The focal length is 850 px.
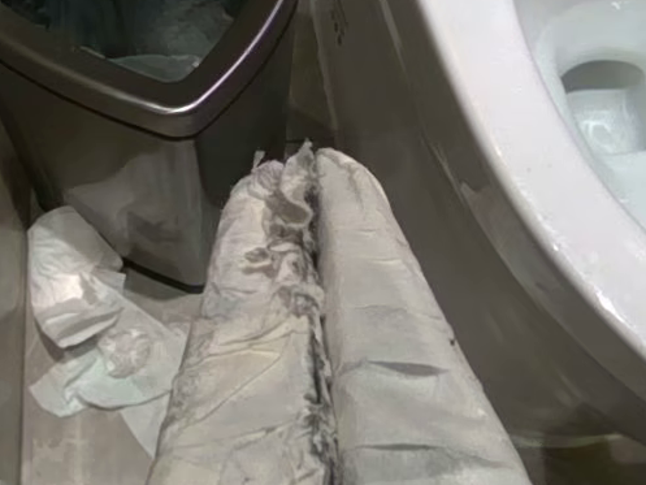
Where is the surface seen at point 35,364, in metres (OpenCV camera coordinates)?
(-0.262, 0.111, 0.761)

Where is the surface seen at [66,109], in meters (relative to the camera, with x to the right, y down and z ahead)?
(-0.182, -0.095, 0.592)

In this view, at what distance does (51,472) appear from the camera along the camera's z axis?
0.73 metres

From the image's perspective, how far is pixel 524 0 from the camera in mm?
566

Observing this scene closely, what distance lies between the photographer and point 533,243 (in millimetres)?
387

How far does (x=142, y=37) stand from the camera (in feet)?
2.38

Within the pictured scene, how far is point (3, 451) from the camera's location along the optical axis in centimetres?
68.2

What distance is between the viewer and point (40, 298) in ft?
2.55

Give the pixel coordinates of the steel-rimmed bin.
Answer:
(117,59)

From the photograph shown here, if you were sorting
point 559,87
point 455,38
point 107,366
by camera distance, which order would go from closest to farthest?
1. point 455,38
2. point 559,87
3. point 107,366

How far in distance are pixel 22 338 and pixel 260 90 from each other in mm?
336

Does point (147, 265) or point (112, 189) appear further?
point (147, 265)

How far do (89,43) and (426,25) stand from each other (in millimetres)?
377

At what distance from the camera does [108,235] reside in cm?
78.6

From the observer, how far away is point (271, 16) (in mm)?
582

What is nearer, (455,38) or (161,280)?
(455,38)

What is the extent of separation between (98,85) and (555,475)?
0.51m

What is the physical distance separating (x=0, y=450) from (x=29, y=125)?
26.4 centimetres
